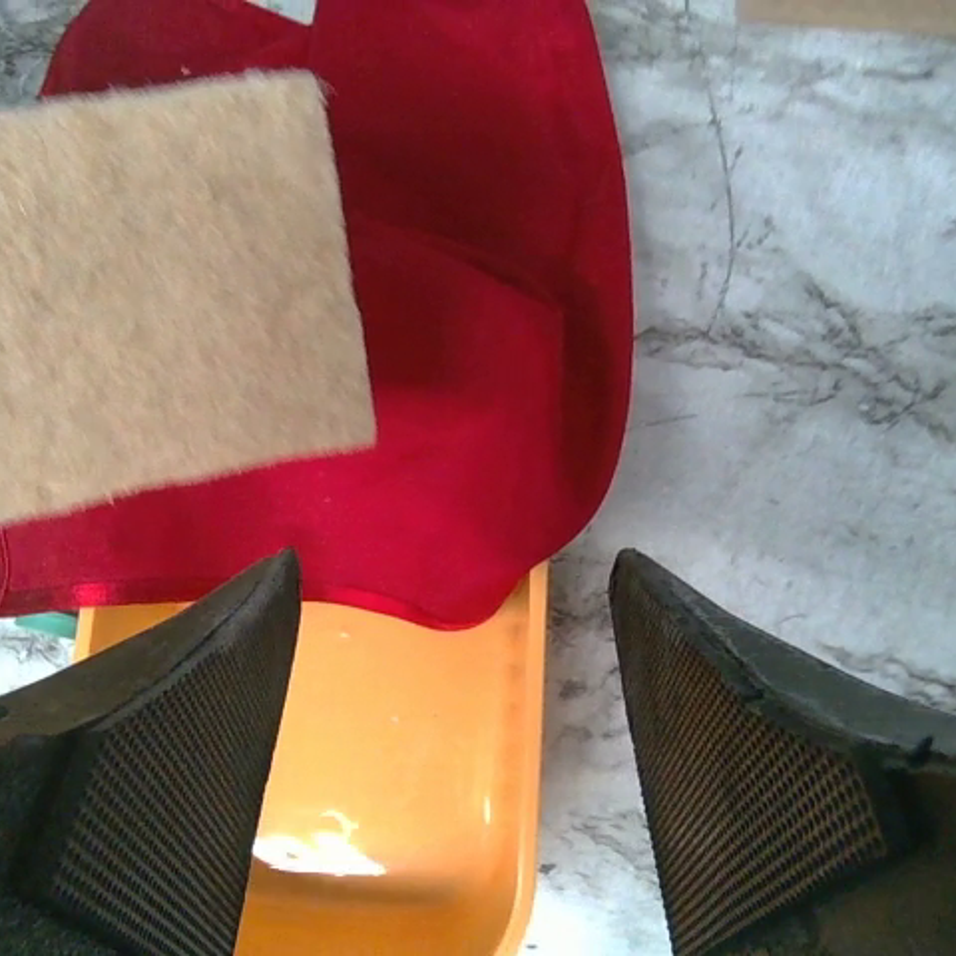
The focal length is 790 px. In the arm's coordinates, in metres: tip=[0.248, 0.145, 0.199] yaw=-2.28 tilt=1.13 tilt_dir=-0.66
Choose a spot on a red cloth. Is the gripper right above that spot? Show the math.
Red cloth: at (477, 150)
Where the gripper would land: (494, 634)
Error right in the image ≈ -0.005 m
Error up in the image ≈ 0.210 m
Image right, in the arm's axes = (cos(yaw), sin(yaw)) = (cos(-2.28), sin(-2.28)) = (-0.651, -0.759)
Image up, in the arm's axes = (-sin(yaw), cos(yaw)) = (0.759, -0.651)
Move = error right × image right + error up × image up = -0.005 × (-0.651, -0.759) + 0.210 × (0.759, -0.651) = (0.163, -0.133) m
New position = tip + move = (0.248, 0.145) + (0.163, -0.133) = (0.411, 0.012) m
Length of the move = √(0.163² + (-0.133)²) = 0.210 m
Lined up (within 0.02 m)? 0.210 ≥ 0.02, so no
